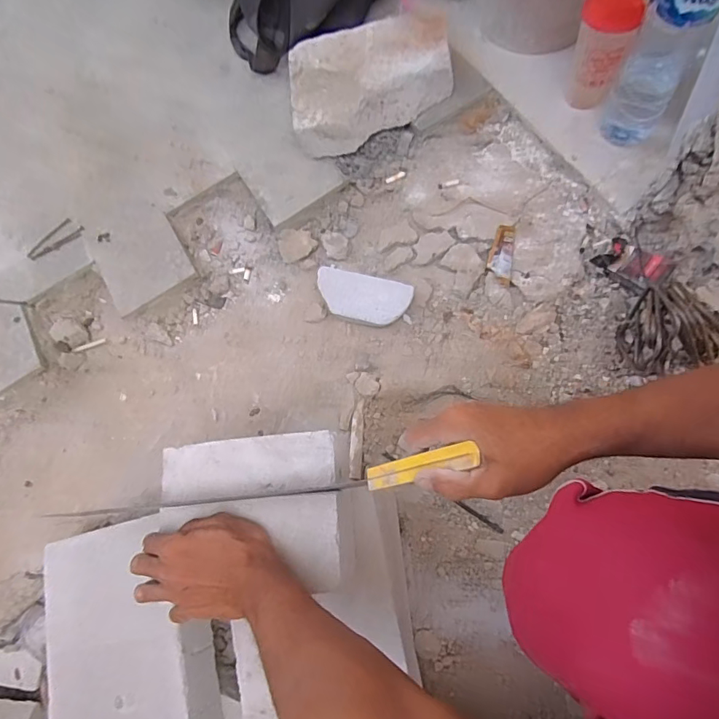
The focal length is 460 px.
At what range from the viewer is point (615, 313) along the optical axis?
2.102 ft

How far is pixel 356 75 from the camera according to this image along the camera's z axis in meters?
0.779

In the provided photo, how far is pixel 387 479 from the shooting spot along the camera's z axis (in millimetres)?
404

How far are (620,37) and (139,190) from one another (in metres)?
0.805

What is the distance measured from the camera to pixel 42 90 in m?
1.026

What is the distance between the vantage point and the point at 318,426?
72.5cm

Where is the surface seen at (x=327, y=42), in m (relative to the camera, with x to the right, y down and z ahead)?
(-0.048, -0.519, 0.806)

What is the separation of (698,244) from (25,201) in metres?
1.133

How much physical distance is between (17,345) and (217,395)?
0.355 m

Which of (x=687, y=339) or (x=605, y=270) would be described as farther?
(x=605, y=270)

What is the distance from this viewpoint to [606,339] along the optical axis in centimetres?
63.3

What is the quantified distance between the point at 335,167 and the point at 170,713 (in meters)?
0.827

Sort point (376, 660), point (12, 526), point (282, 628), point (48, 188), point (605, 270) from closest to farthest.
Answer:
point (376, 660), point (282, 628), point (605, 270), point (12, 526), point (48, 188)

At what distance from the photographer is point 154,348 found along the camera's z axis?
81.8 centimetres

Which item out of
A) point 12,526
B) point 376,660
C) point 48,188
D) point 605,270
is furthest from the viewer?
point 48,188

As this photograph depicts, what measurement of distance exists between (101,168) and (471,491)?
92.4 centimetres

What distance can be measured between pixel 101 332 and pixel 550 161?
81.8 centimetres

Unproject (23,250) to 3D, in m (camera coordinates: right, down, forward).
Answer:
(-0.598, -0.190, 0.878)

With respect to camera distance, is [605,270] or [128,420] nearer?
[605,270]

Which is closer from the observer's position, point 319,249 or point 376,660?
point 376,660

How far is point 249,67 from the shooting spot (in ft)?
3.007

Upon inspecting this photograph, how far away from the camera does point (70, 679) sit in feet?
1.880

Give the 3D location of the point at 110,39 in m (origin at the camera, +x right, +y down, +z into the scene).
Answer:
(-0.508, -0.653, 1.032)
